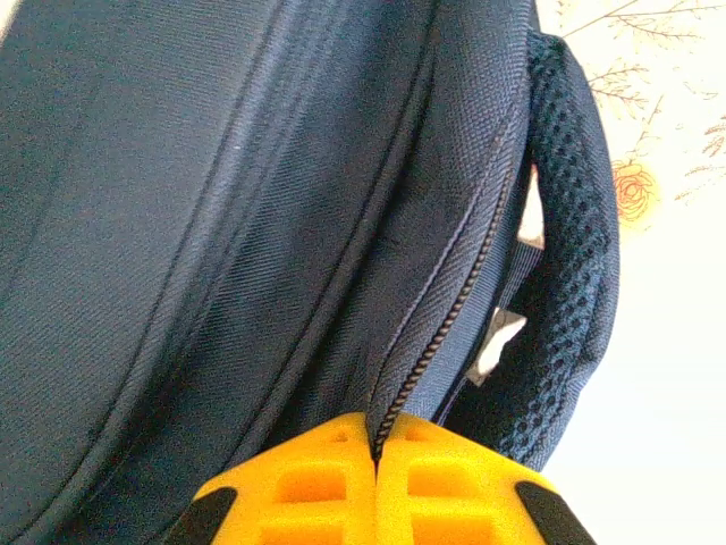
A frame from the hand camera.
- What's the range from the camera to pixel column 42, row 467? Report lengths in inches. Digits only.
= 3.8
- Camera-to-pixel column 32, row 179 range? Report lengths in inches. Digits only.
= 3.9
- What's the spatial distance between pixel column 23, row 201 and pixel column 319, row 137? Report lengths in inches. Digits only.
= 2.7
